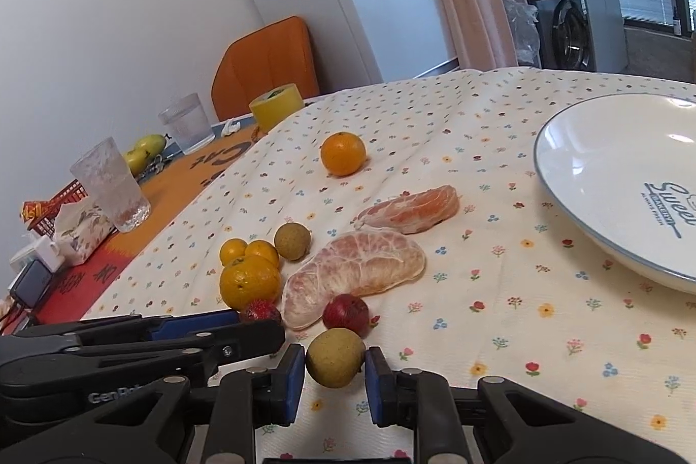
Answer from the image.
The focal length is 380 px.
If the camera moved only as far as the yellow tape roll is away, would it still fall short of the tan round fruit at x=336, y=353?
no
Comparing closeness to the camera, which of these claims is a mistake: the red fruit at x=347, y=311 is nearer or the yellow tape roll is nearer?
the yellow tape roll is nearer
